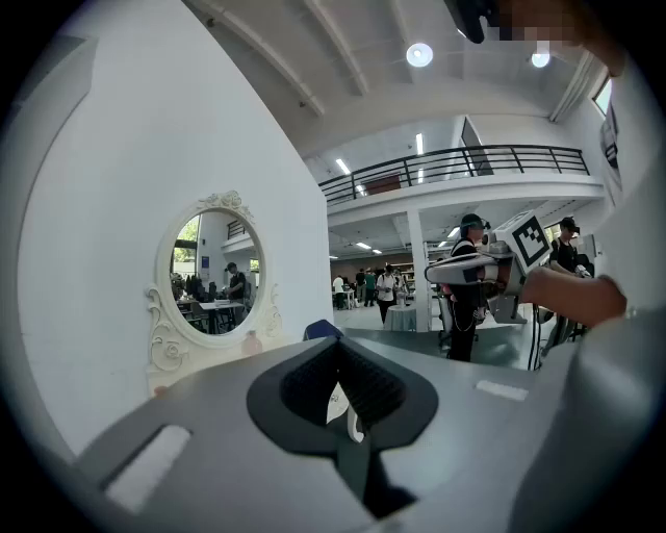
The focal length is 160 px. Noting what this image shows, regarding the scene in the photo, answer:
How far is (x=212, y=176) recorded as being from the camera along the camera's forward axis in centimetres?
52.7

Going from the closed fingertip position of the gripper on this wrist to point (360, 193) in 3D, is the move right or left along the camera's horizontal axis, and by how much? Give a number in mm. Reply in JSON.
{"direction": "right", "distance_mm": 638}

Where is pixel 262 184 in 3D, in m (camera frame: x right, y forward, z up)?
(-0.416, 0.804, 0.470)

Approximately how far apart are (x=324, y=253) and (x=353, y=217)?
97.56 inches

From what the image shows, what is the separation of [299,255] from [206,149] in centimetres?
81.6

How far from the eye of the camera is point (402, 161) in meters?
3.270

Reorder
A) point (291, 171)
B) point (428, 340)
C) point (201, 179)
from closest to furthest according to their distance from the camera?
1. point (201, 179)
2. point (291, 171)
3. point (428, 340)

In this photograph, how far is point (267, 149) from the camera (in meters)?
0.842

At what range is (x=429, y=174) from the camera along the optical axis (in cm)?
316.0

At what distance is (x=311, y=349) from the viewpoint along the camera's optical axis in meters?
0.089

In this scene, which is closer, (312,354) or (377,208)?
(312,354)

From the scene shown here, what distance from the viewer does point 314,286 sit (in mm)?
1243

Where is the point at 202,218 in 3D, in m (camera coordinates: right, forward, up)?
(-0.550, 0.526, 0.199)

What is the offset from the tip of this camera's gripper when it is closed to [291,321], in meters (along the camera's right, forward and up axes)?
(-0.278, 0.833, -0.297)

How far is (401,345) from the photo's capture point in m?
2.249

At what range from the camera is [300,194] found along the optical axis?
1.165 m

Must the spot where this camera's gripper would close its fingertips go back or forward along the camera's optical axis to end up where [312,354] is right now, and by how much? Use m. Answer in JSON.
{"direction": "back", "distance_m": 0.027}

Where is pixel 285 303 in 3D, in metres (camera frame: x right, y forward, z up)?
(-0.296, 0.912, -0.228)

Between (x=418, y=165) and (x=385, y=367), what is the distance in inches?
173.65

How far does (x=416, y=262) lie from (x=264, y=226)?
109.41 inches

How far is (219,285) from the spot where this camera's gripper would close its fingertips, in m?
0.706

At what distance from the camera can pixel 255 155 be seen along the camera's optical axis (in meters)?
0.748

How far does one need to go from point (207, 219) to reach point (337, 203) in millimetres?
3533

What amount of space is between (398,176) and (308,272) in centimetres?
350.1

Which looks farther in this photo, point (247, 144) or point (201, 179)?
point (247, 144)

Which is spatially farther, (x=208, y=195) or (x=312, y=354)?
(x=208, y=195)

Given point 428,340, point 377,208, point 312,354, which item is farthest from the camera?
point 377,208
